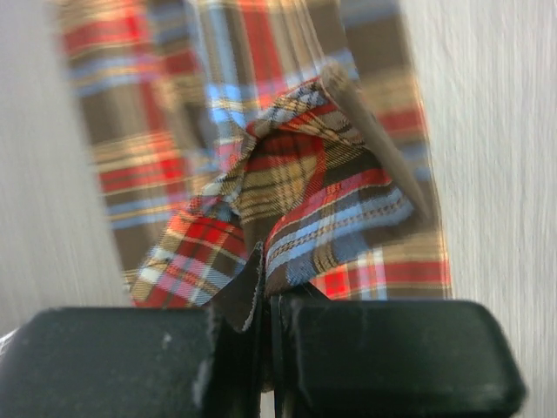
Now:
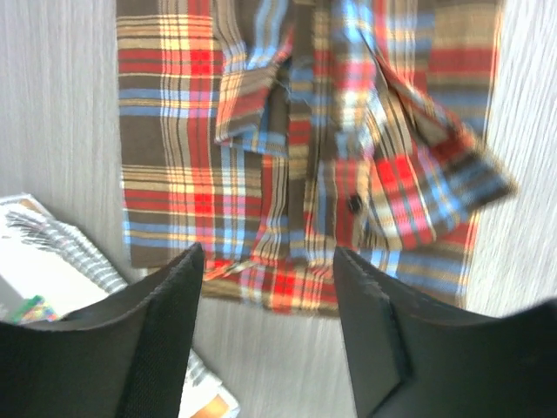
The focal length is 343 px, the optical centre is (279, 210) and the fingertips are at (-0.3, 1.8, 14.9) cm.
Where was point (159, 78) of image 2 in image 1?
[138, 191]
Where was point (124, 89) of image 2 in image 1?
[110, 206]
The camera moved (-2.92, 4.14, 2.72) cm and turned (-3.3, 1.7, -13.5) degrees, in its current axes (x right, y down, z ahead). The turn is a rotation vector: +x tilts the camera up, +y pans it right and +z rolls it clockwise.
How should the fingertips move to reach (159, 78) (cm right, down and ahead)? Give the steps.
Match in image 1: (138, 191)
Lens distortion: small
With the camera's turn undone = (138, 191) rotated by (3.3, -1.7, 13.5) degrees = (136, 137)
Disparity in y = 137 - 78 = 59 px
Pixels from centre = 137 - 210 = -73 px
Depth = (focal length * move down - pixels from centre * move ahead) / disparity = (343 * 4.14 - (-73) * 2.72) / 59 = (1420.02 - (-198.56)) / 59 = 1618.58 / 59 = 27.4 cm
Right of the camera = (x - centre x) * depth / focal length = (159 - 279) * 27.4 / 343 = -9.6 cm
Down from the camera = (y - centre y) * depth / focal length = (78 - 210) * 27.4 / 343 = -10.5 cm
From the fingertips = (right, down, depth) - fingertips = (-9.6, -10.5, 27.4) - (-0.3, 1.8, 14.9) = (-9.3, -12.3, 12.5) cm
Between the fingers? no
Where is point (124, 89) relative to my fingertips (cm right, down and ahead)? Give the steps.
Match in image 1: (110, 206)
Lens distortion: small
With the camera's turn undone = (110, 206) rotated by (3.3, -1.7, 13.5) degrees = (104, 145)
Disparity in y = 145 - 89 = 56 px
Pixels from centre = 145 - 210 = -65 px
Depth = (focal length * move down - pixels from centre * move ahead) / disparity = (343 * 4.14 - (-65) * 2.72) / 56 = (1420.02 - (-176.8)) / 56 = 1596.82 / 56 = 28.5 cm
Right of the camera: about -13.1 cm
Down from the camera: about -10.3 cm
From the fingertips = (right, down, depth) - fingertips = (-13.1, -10.3, 28.5) - (-0.3, 1.8, 14.9) = (-12.8, -12.1, 13.6) cm
Between the fingers? no
